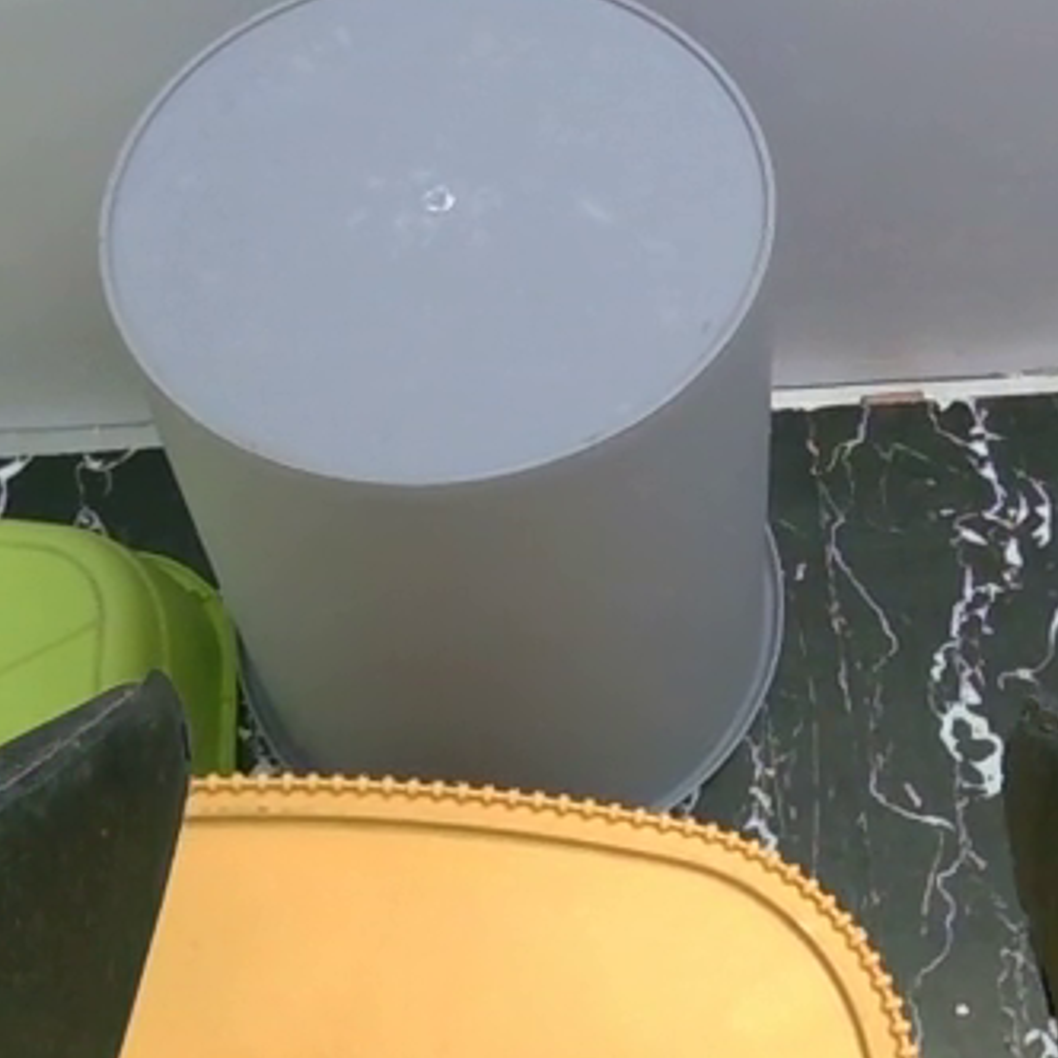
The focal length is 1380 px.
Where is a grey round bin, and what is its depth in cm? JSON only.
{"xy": [438, 199], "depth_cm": 39.4}
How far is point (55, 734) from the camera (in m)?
0.123
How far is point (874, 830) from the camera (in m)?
0.582
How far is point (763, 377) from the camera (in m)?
0.425
